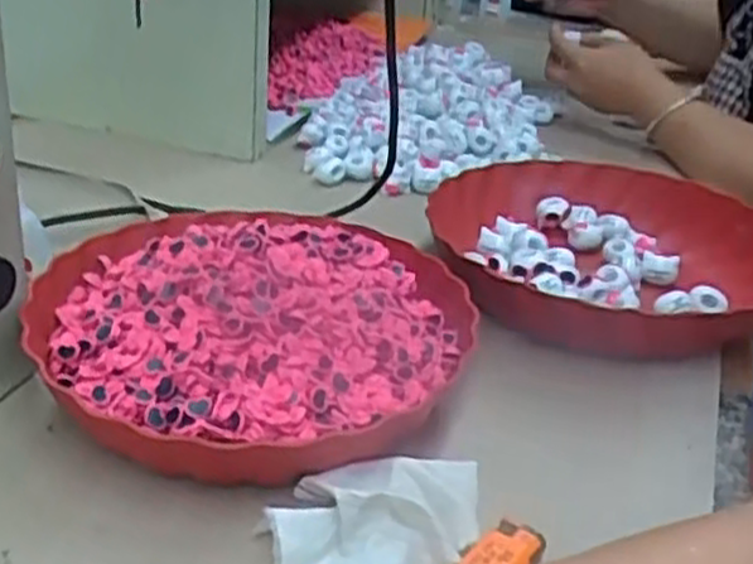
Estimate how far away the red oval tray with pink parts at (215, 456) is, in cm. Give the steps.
Edge pixels: (20, 341), (476, 341)
True size: about 25.4 cm
Size in the image = 476 - 20 = 456 px
Focal length: about 940 px
Depth = focal length * true size / size in the image = 940 * 25.4 / 456 = 52.4 cm
